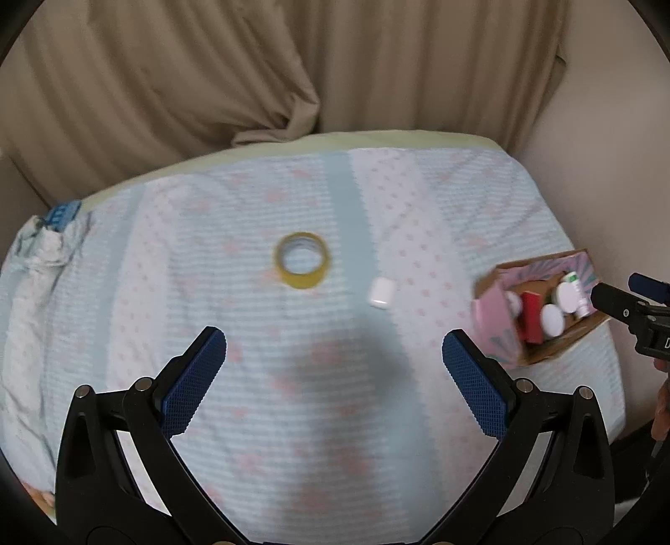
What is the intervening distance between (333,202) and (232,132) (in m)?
0.47

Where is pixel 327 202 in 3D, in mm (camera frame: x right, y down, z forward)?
(-17, -119, 537)

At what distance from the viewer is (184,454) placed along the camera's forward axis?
0.881ft

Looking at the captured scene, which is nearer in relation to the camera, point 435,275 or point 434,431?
point 434,431

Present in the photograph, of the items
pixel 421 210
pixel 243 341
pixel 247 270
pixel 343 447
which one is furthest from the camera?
pixel 421 210

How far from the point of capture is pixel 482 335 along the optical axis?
0.39 m

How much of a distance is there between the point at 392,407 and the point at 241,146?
747 millimetres

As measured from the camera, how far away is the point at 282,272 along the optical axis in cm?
43.0

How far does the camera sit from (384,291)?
424 millimetres

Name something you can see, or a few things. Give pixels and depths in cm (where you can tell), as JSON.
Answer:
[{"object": "small white case", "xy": [381, 292], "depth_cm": 42.3}, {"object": "yellow tape roll", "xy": [302, 260], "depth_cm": 46.6}, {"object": "blue tag", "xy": [63, 214]}, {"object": "cardboard box", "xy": [552, 351]}]

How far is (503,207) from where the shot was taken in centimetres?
53.9

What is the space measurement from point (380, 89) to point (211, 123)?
531 millimetres

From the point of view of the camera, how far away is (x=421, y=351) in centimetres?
37.8

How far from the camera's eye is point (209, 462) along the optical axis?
0.882 ft

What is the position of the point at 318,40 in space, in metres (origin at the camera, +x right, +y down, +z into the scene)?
(-0.047, -0.587, 0.508)

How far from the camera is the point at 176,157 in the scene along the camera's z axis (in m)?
0.71

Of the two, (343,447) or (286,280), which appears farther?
(286,280)

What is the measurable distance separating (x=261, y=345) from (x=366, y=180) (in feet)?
1.36
